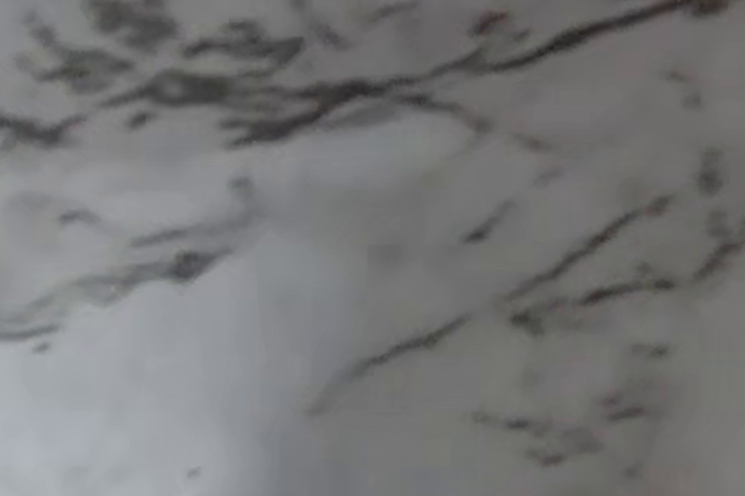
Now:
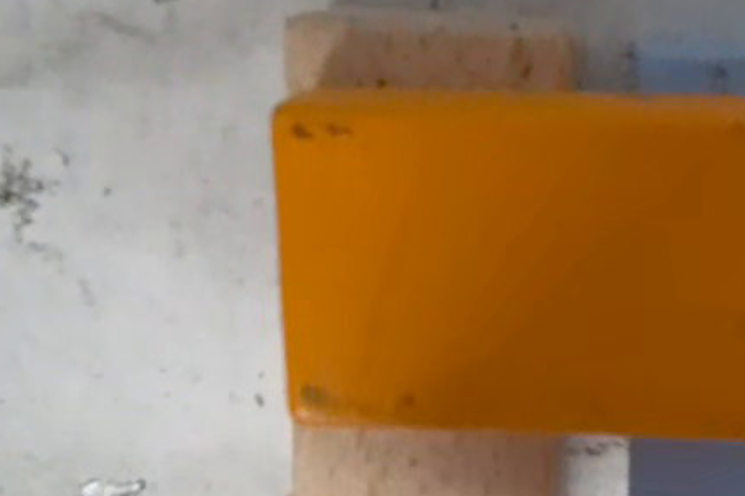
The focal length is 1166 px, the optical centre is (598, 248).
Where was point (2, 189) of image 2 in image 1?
out of view
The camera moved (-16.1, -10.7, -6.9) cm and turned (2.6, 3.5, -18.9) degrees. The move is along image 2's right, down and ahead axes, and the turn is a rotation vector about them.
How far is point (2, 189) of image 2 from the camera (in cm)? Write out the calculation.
Match in image 1: out of view, so can't triangulate
Estimated depth ≈ 13.6 cm
